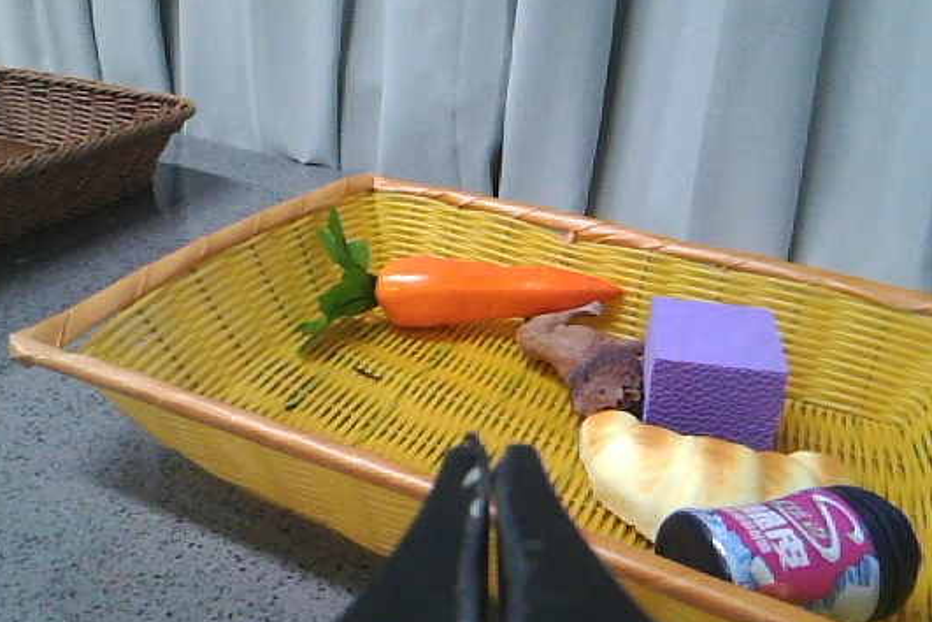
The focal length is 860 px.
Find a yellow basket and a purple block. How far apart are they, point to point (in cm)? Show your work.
Yellow basket: at (915, 387), depth ≈ 44.9 cm
Purple block: at (716, 368), depth ≈ 38.3 cm
Offset across the image ≈ 12.1 cm
Depth offset = 44.9 - 38.3 = 6.6 cm
Straight-line distance = √(offset across the image² + depth offset²) = √(12.1² + 6.6²) = 13.8 cm
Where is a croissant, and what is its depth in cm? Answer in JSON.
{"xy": [650, 470], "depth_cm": 34.9}
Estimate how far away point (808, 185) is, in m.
0.661
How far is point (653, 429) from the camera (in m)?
0.367
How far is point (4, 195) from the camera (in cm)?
52.6
